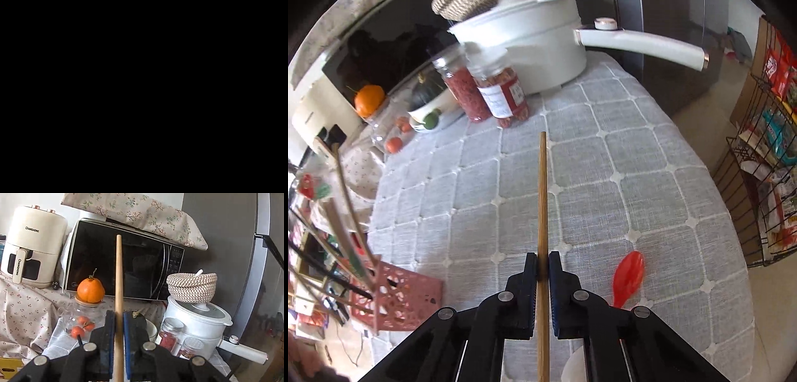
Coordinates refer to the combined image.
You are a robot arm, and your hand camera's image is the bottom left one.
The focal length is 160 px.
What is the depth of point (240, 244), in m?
0.525
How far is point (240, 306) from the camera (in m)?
0.496
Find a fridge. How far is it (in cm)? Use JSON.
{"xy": [229, 229], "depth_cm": 57.8}
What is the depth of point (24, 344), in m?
0.500
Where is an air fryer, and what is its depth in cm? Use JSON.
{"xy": [33, 248], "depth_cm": 49.0}
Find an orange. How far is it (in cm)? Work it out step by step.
Pixel: (90, 290)
Opposite edges: (75, 294), (102, 283)
Apparent size = sqrt((102 - 75)^2 + (294 - 283)^2) = 29 px
Actual size ≈ 8.2 cm
Distance = focal length * actual size / apparent size = 160 * 8.2 / 29 = 45.2 cm
